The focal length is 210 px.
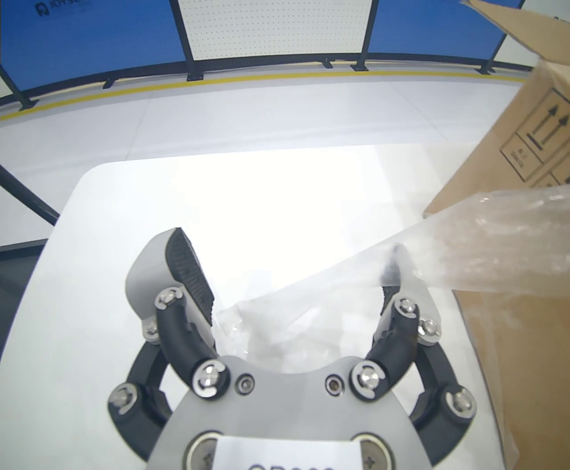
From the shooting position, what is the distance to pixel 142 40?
1430 mm

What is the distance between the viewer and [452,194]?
202mm

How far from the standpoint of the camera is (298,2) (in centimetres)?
147.5

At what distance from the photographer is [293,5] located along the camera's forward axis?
4.881ft

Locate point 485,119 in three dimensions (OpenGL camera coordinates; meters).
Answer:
(1.569, 0.929, -1.584)

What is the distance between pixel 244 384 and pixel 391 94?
7.221 ft

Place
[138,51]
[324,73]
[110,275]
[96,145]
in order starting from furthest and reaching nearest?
[324,73] → [138,51] → [96,145] → [110,275]

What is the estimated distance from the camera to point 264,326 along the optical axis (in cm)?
18.2

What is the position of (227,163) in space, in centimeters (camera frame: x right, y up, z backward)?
(-8.6, 9.9, -29.0)

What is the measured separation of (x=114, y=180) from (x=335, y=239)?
0.957 feet

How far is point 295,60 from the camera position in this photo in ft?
5.962

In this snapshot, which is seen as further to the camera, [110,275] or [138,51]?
[138,51]

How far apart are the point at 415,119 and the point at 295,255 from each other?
5.917 feet

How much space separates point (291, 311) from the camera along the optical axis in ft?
0.618

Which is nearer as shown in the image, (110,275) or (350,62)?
(110,275)

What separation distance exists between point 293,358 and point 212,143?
135.7 cm

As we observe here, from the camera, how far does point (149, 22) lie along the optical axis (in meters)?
1.352

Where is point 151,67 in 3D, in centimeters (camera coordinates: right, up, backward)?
(-110.4, 133.5, -159.1)

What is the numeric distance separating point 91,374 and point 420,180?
0.405 metres

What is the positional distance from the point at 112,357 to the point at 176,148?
4.392 ft

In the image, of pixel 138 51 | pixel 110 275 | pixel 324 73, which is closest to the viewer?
pixel 110 275

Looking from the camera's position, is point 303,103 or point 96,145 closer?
point 96,145

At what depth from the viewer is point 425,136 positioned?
1.393 meters
